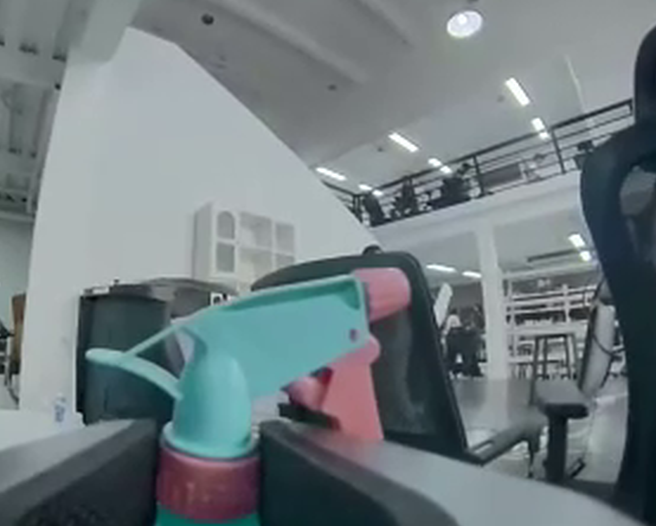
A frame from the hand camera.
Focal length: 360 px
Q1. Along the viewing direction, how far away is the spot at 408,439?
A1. 0.65 m

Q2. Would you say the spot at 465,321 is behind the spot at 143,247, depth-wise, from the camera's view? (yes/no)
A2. yes

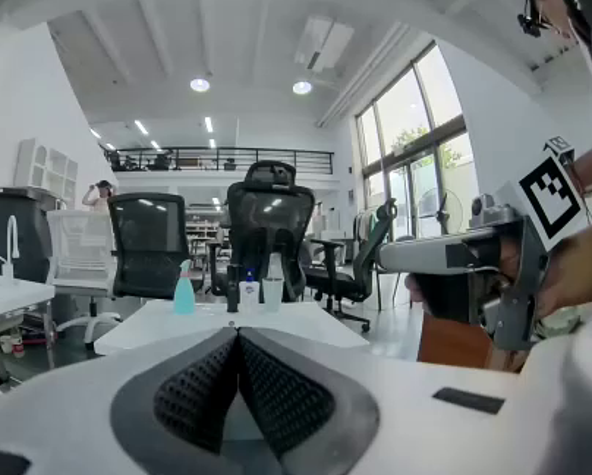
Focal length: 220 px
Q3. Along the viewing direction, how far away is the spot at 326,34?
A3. 3.95 m

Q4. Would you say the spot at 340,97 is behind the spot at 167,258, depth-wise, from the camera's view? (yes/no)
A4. yes

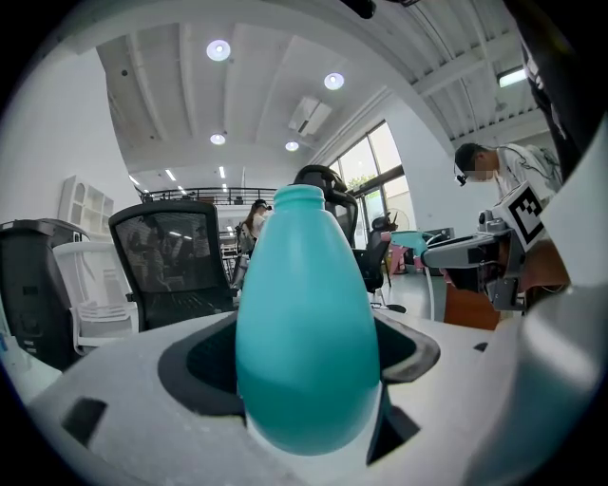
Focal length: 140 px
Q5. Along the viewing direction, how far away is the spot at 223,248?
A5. 5.56 m

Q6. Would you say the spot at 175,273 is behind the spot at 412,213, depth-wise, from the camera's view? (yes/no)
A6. no

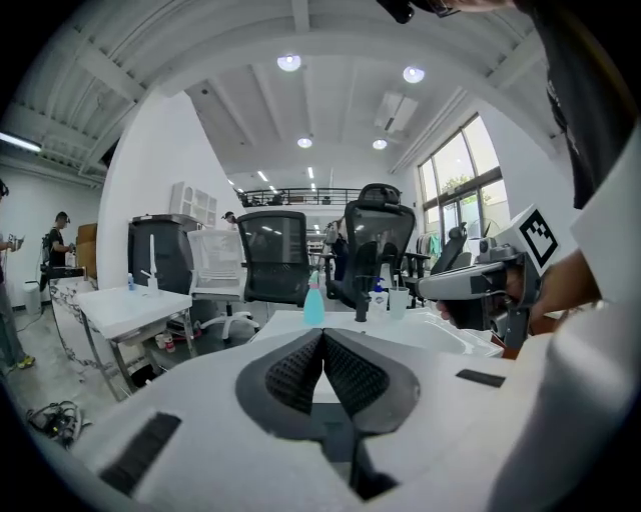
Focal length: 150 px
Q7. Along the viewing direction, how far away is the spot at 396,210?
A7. 0.85 m

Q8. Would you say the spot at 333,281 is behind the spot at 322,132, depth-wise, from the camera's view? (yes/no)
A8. no

